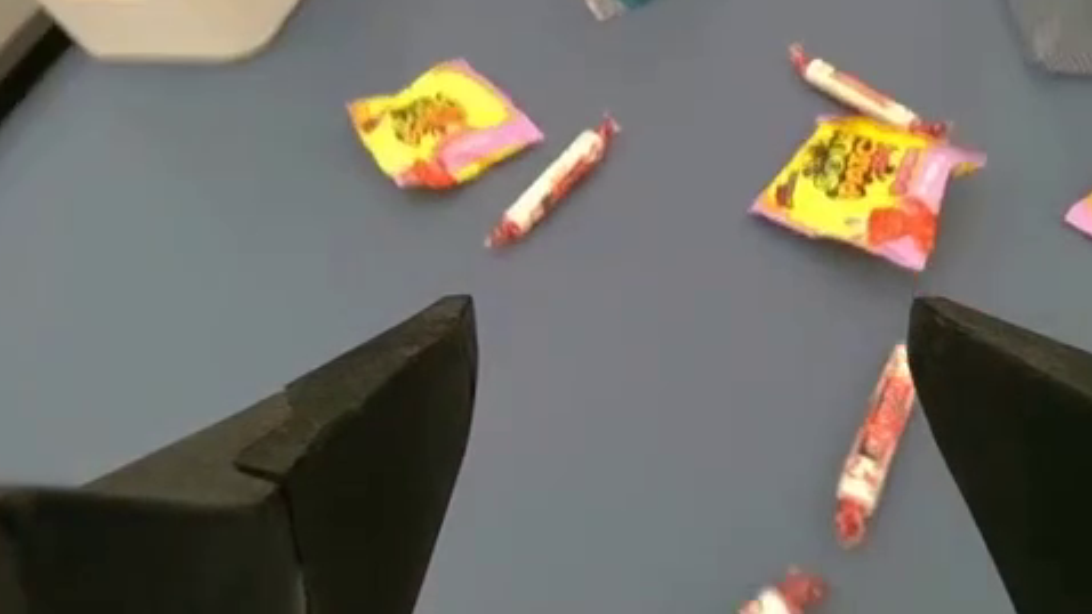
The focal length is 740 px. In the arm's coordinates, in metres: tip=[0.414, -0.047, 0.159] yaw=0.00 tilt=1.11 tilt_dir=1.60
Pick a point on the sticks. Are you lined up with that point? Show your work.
Sticks: pixel (549, 183)
Spot straight below the gripper: below the picture
Error right in the picture ~ -0.054 m
Error up in the picture ~ 0.180 m
Picture right, in the arm's axes = (cos(yaw), sin(yaw)) = (cos(0.00), sin(0.00)) = (1.000, 0.000)
Picture up, in the arm's axes = (-sin(yaw), cos(yaw)) = (0.000, 1.000)
Move = error right * picture right + error up * picture up = -0.054 * (1.000, 0.000) + 0.180 * (0.000, 1.000) = (-0.054, 0.180) m
Target = tip + move = (0.414, -0.047) + (-0.054, 0.180) = (0.360, 0.133) m
Distance to move = sqrt((-0.054)**2 + 0.180**2) = 0.188 m
Lined up (within 0.02 m)? 0.188 >= 0.02, so no
